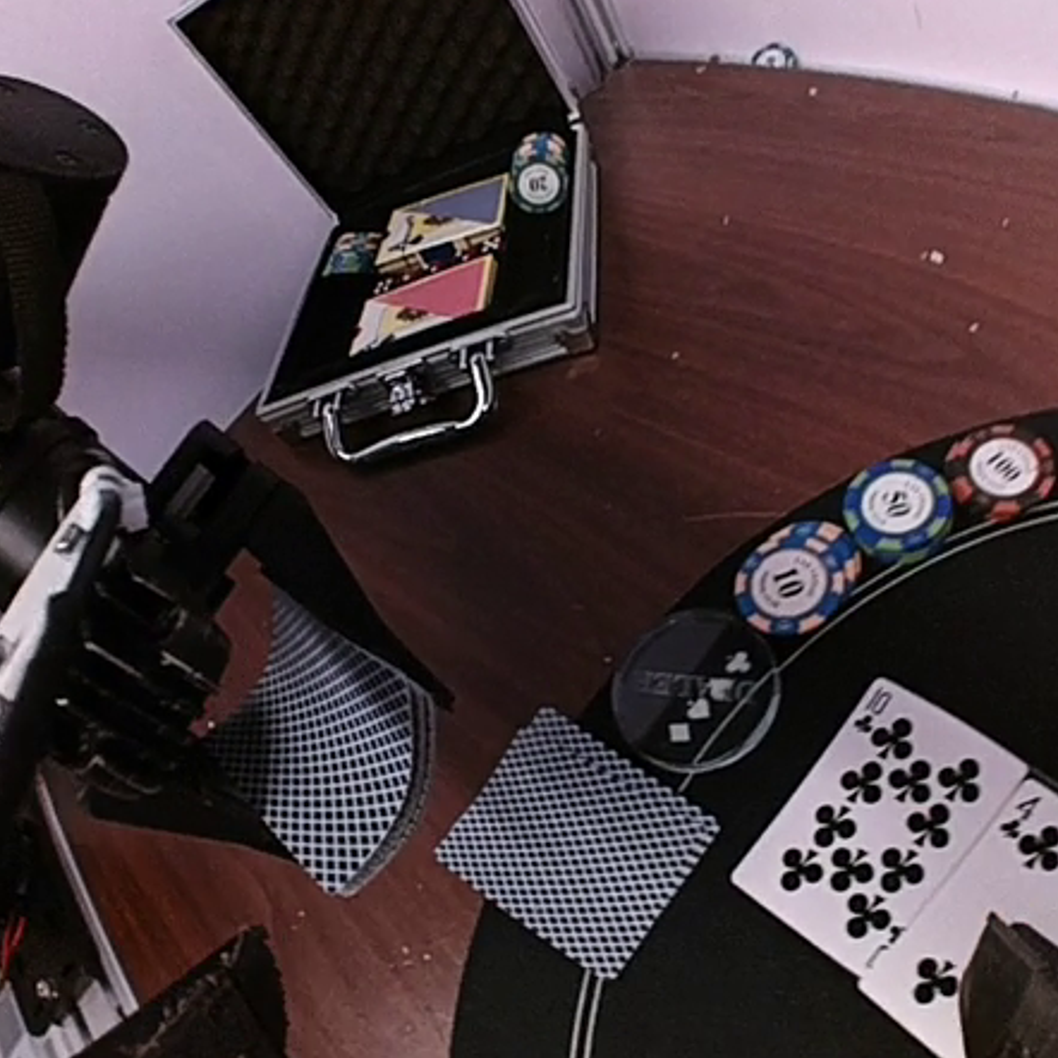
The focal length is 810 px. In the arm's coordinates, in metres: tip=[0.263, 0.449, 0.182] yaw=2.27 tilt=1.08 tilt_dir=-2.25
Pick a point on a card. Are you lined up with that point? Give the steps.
Card: pixel (903, 791)
Spot straight below the gripper: (811, 1027)
Gap right in the image ≈ 0.037 m
Gap up in the image ≈ 0.071 m
Image right, in the arm's axes = (cos(yaw), sin(yaw)) = (cos(2.27), sin(2.27)) = (-0.644, 0.765)
Image up, in the arm's axes = (-sin(yaw), cos(yaw)) = (-0.765, -0.644)
Move = gap right * image right + gap up * image up = 0.037 * (-0.644, 0.765) + 0.071 * (-0.765, -0.644) = (-0.078, -0.017) m
Goal = tip + move = (0.263, 0.449) + (-0.078, -0.017) = (0.185, 0.432) m
Length of the move = sqrt((-0.078)^2 + (-0.017)^2) = 0.080 m
Lined up (within 0.02 m)? 0.080 >= 0.02, so no
